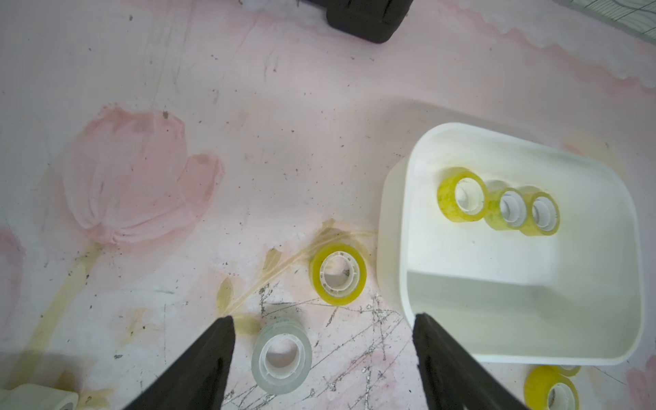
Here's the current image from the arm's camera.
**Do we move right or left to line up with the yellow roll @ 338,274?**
Right, no doubt.

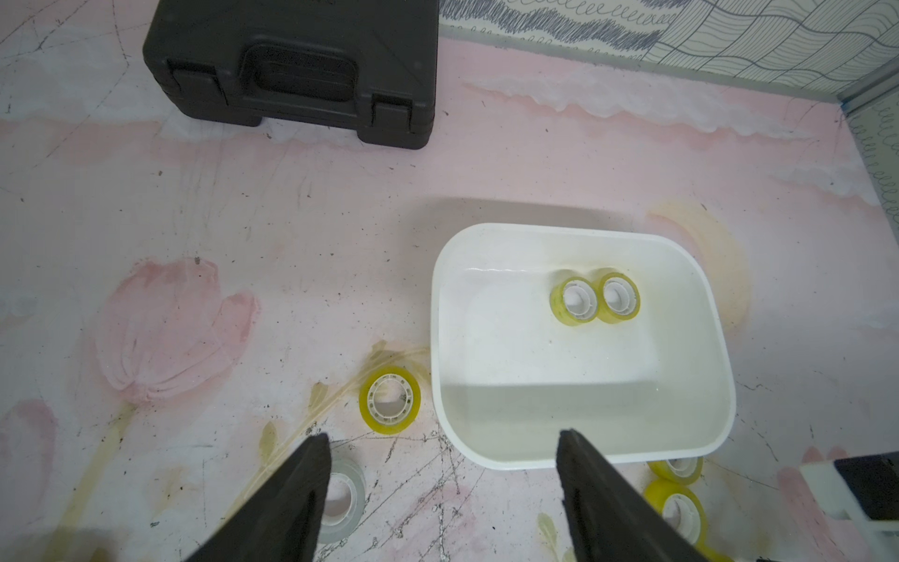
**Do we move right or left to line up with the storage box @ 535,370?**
Right, no doubt.

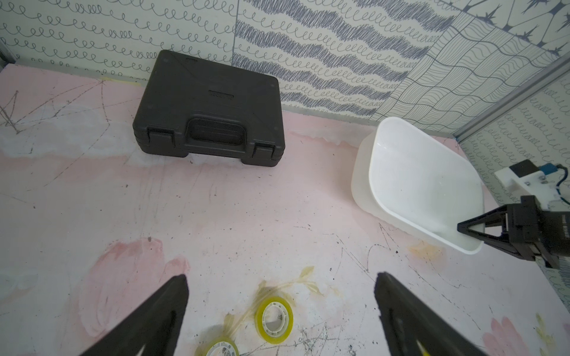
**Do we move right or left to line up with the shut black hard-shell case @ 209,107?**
Left, no doubt.

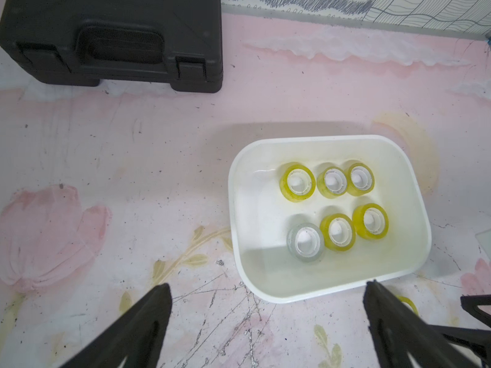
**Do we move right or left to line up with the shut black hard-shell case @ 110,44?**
Left, no doubt.

